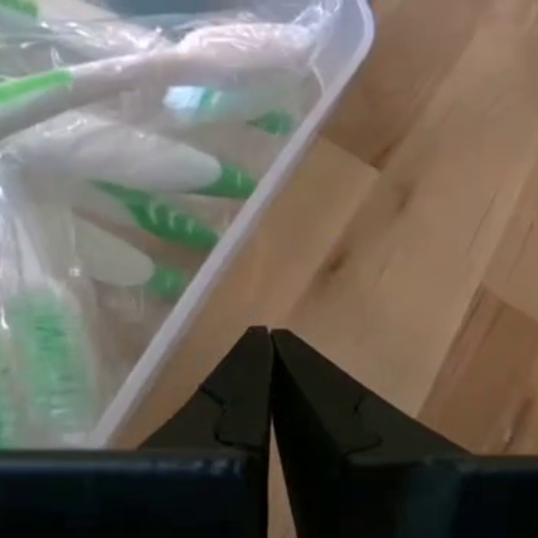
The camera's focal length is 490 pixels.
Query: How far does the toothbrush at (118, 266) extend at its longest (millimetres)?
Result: 30
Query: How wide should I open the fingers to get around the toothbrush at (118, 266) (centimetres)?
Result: 1.2
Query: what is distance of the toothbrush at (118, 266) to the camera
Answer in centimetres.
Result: 13.0
